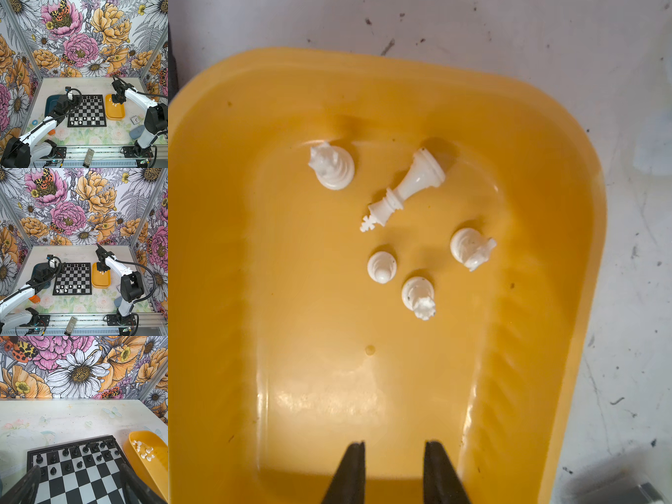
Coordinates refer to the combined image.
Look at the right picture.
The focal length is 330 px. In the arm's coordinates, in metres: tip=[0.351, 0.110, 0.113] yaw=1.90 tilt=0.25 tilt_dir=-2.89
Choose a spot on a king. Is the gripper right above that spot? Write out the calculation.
King: pixel (403, 189)
Spot straight below the gripper: (386, 327)
Offset right in the picture ≈ 0.009 m
Offset up in the picture ≈ 0.071 m
Picture right, in the arm's axes = (cos(yaw), sin(yaw)) = (cos(1.90), sin(1.90)) = (-0.323, 0.946)
Picture up, in the arm's axes = (-sin(yaw), cos(yaw)) = (-0.946, -0.323)
Move = offset right · picture right + offset up · picture up = 0.009 · (-0.323, 0.946) + 0.071 · (-0.946, -0.323) = (-0.070, -0.014) m
Goal = tip + move = (0.351, 0.110) + (-0.070, -0.014) = (0.281, 0.096) m
Distance to move = √((-0.070)² + (-0.014)²) = 0.071 m
Lined up (within 0.02 m)? 0.071 ≥ 0.02, so no
